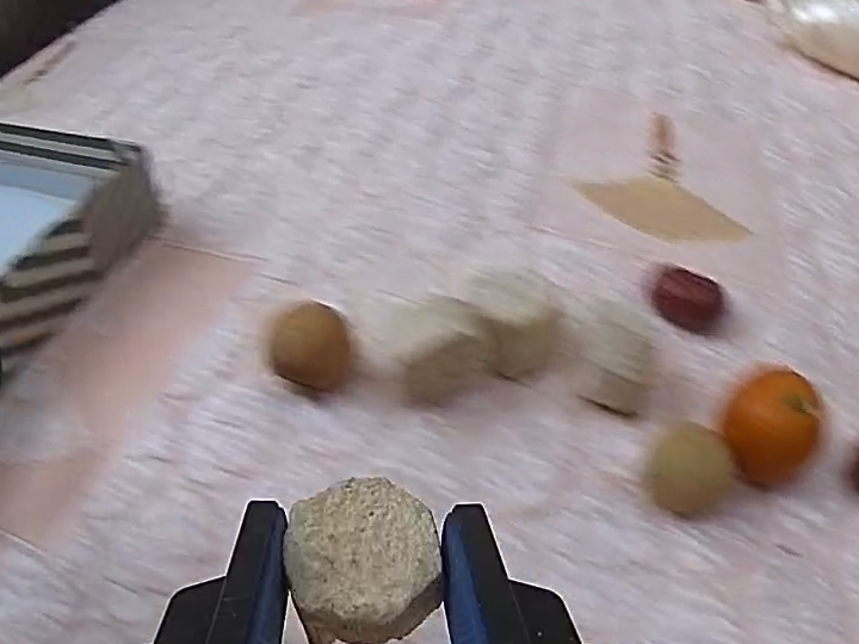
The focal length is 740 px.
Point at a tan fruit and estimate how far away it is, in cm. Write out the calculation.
Pixel: (310, 345)
Endpoints: (269, 319), (354, 373)
Apparent size = sqrt((354 - 269)**2 + (373 - 319)**2) = 101 px
True size ~ 3.0 cm
Depth = focal length * true size / apparent size = 740 * 3.0 / 101 = 22.0 cm
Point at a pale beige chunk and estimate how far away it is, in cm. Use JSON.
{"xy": [364, 577], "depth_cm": 11.0}
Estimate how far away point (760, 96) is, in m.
0.349
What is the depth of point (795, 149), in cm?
30.9
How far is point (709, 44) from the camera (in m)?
0.397
